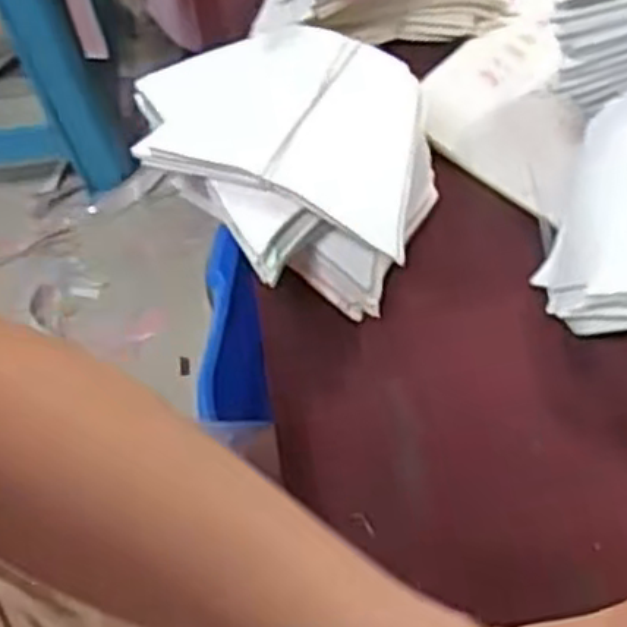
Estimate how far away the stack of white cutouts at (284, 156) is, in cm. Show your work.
Opposite edges: (132, 152), (430, 152)
Physical size ≈ 14.5 cm
Size in pixels = 430 − 132 = 298 px
Focal length ≈ 990 px
Depth = focal length × physical size / size in pixels = 990 × 14.5 / 298 = 48.2 cm
